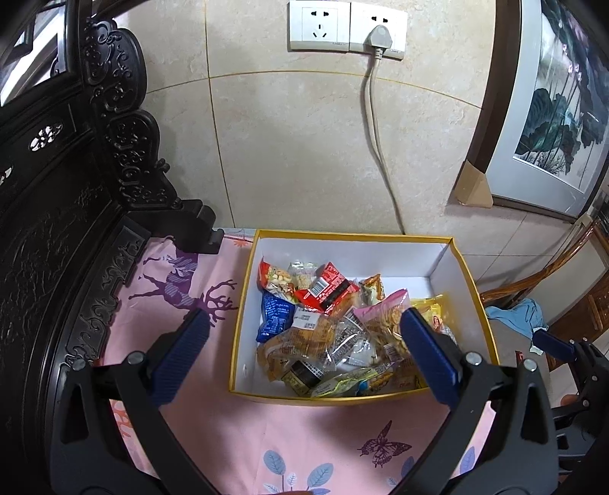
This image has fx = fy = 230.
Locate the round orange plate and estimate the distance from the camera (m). not found
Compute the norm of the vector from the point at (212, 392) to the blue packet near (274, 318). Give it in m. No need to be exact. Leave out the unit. 0.15
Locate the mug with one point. not in this picture
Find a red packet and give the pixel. (327, 291)
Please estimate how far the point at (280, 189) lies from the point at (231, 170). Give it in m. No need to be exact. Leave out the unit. 0.10
